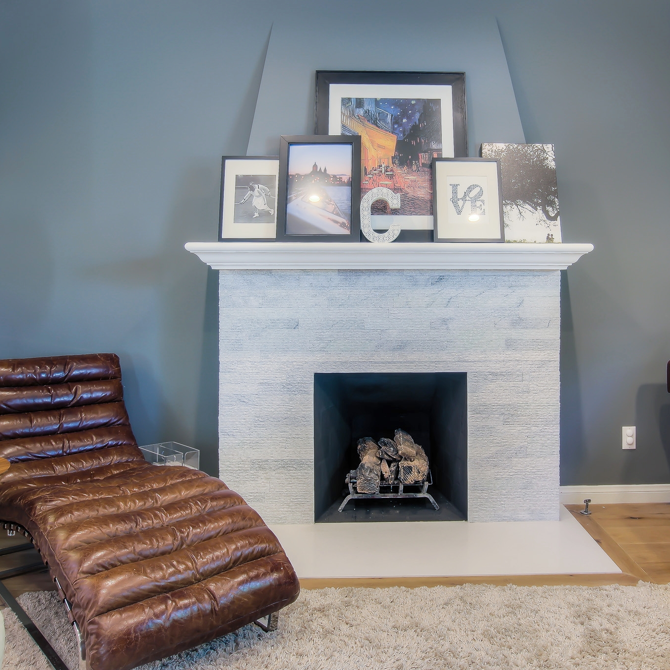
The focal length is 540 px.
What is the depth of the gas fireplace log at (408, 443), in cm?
270.8
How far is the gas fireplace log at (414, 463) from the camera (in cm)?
262.7
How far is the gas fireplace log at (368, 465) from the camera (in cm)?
261.3
